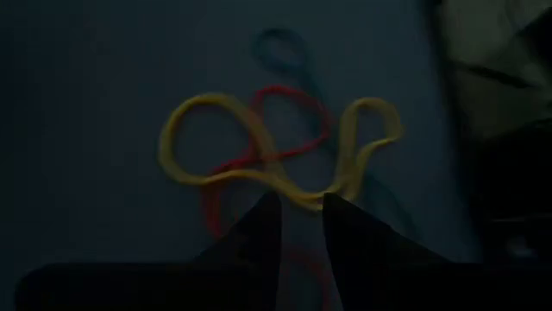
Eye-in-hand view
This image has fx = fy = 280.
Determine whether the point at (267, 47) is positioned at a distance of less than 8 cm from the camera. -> no
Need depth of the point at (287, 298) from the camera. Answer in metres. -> approx. 0.113 m
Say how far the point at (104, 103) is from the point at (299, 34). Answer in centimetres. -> approx. 11.3 cm
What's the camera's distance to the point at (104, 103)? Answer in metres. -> approx. 0.123 m
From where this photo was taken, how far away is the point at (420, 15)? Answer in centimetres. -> approx. 21.1 cm
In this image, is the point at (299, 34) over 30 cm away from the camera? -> no
